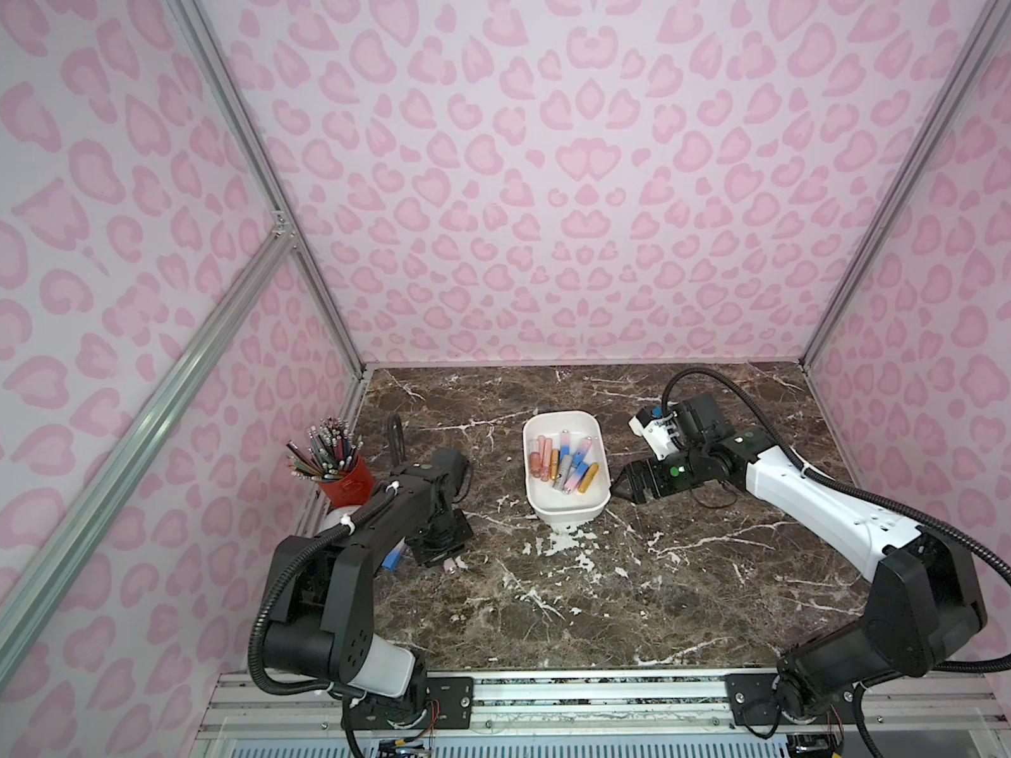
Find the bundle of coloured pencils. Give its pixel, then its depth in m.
(332, 450), 0.886 m
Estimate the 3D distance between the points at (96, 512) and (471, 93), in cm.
80.7
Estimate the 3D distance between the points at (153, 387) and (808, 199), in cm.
117.0
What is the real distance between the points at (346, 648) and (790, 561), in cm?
78.8
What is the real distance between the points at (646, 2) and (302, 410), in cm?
100.1
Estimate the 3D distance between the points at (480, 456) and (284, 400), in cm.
42.0
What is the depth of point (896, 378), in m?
0.976
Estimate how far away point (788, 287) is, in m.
1.113
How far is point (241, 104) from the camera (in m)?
0.796
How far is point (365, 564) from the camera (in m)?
0.451
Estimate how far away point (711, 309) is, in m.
1.160
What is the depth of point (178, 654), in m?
0.705
